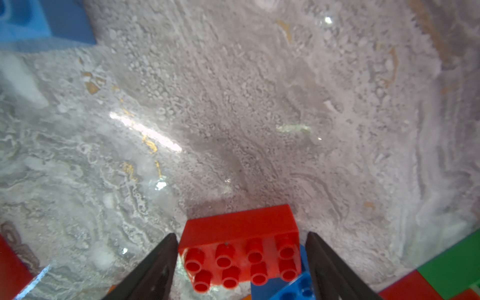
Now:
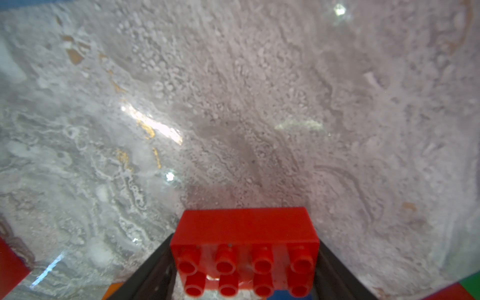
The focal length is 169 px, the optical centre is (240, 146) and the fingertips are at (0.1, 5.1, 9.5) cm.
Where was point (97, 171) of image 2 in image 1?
[105, 181]
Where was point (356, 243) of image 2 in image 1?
[329, 238]
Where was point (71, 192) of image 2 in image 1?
[79, 200]
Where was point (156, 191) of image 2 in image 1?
[157, 198]
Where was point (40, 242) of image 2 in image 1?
[46, 248]
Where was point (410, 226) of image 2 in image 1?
[371, 221]
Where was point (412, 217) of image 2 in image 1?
[372, 214]
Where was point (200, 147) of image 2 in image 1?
[196, 160]
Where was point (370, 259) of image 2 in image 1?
[342, 252]
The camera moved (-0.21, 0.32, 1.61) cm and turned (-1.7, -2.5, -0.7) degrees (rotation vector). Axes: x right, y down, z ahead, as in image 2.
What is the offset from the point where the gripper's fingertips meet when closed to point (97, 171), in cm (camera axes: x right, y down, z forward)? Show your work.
Same point in image 1: (105, 181)
Lens distortion: small
Without the rotation = (105, 181) rotated by (1.7, 2.5, 0.7) degrees = (117, 173)
Disparity in x = 117 − 97 = 20 px
Pixels from centre = 117 − 240 = -123 px
Depth = (focal length × move right − pixels from centre × move ahead) / disparity = (169 × (-0.21) − (-123) × 1.61) / 20 = (-35.49 − (-198.03)) / 20 = 162.54 / 20 = 8.1 cm
Right of the camera = (x − centre x) × depth / focal length = (97 − 240) × 8.1 / 169 = -6.9 cm
Down from the camera = (y − centre y) × depth / focal length = (171 − 146) × 8.1 / 169 = 1.2 cm
Offset = (right, down, depth) − fingertips = (-6.9, 1.2, 8.1) − (0.1, 5.1, 9.5) = (-7.0, -3.9, -1.4) cm
Would the fingertips close on that exact spot? no
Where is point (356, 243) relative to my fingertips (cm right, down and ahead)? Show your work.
Same point in image 1: (329, 238)
Lens distortion: small
Without the rotation = (329, 238) rotated by (1.7, 2.5, 0.7) degrees = (336, 235)
Disparity in x = 336 − 356 = -20 px
Pixels from centre = 336 − 240 = 96 px
Depth = (focal length × move right − pixels from centre × move ahead) / disparity = (169 × (-0.21) − 96 × 1.61) / (-20) = (-35.49 − 154.56) / (-20) = -190.05 / (-20) = 9.5 cm
Right of the camera ≈ 6.5 cm
Down from the camera ≈ 5.1 cm
Offset = (right, down, depth) − fingertips = (6.5, 5.1, 9.5) − (0.1, 5.1, 9.5) = (6.4, 0.0, 0.0) cm
Would the fingertips close on that exact spot? no
